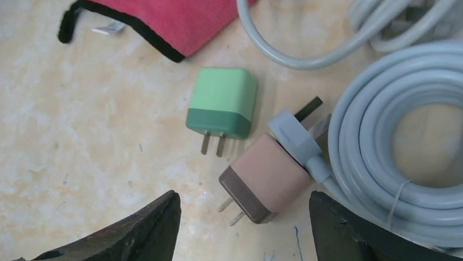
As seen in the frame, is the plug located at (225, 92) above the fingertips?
yes

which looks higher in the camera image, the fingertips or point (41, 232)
the fingertips

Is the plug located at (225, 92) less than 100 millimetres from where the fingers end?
yes

